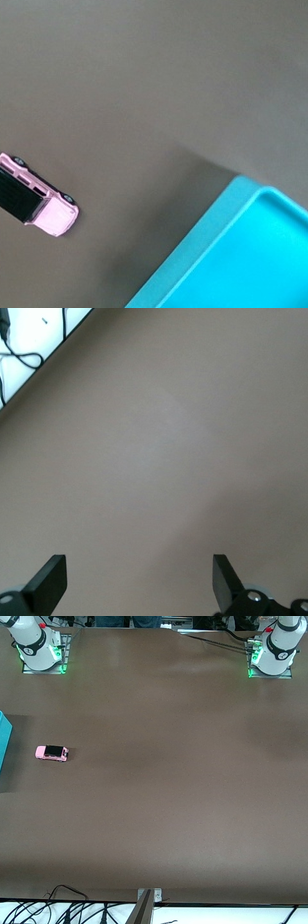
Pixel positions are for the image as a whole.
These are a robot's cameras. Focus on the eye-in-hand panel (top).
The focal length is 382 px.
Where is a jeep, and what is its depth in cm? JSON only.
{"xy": [27, 200], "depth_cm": 46.2}
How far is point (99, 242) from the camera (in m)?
0.52
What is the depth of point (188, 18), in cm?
44.2
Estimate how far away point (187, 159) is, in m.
0.48
